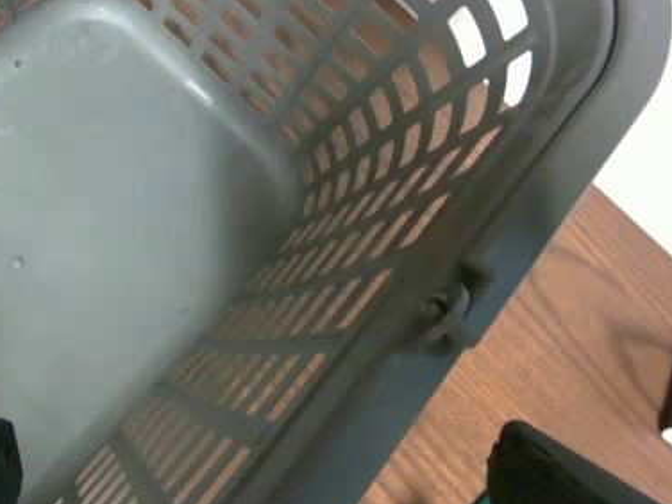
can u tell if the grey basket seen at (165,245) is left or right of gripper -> The grey basket lies to the gripper's left.
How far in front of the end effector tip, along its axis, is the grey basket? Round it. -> In the pointing direction, the distance still to close between the jaws and the grey basket is 28 cm.
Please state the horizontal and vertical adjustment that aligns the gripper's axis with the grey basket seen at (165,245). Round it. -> The sideways and vertical offset from the gripper's axis to the grey basket seen at (165,245) is 6 cm to the left and 10 cm down.
